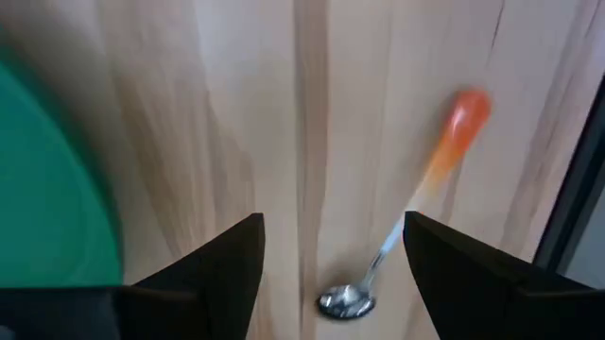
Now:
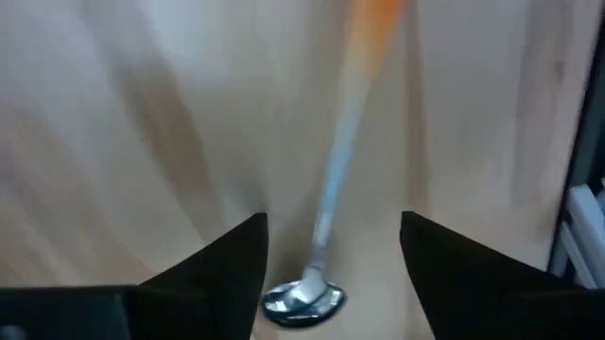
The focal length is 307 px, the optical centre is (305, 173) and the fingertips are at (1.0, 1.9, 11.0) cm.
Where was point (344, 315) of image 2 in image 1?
[369, 317]
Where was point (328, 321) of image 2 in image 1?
[357, 319]
